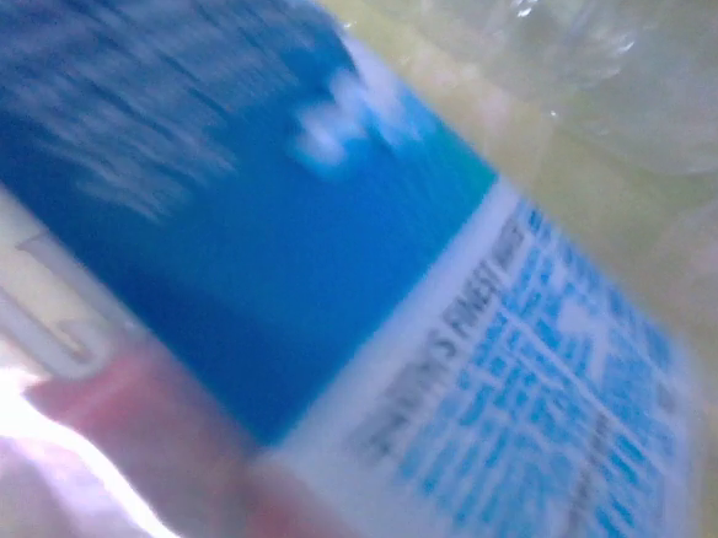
Q1. Could you tell me how far to the left or right the bottle at (648, 47) is from the fingers? Answer in inches.
A1. right 2.1

Q2. 3 inches forward along the gripper axis — would that still leave it short of the bottle at (648, 47)?
A2. Nope.

Q3. Along the gripper frame's vertical axis, how far is the bottle at (648, 47) from where the gripper points? Answer in inches.
A3. up 2.7

